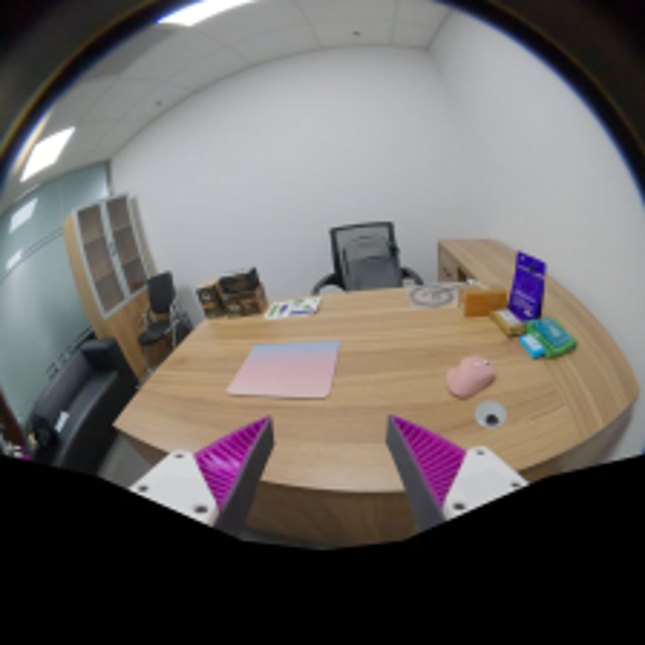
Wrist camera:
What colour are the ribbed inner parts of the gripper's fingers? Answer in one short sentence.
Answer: They are magenta.
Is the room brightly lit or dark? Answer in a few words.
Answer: Brightly lit
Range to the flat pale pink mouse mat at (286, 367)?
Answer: 0.62 m
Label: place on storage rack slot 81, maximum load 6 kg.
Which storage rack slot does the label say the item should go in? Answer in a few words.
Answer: Slot 81
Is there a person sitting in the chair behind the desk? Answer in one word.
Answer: No
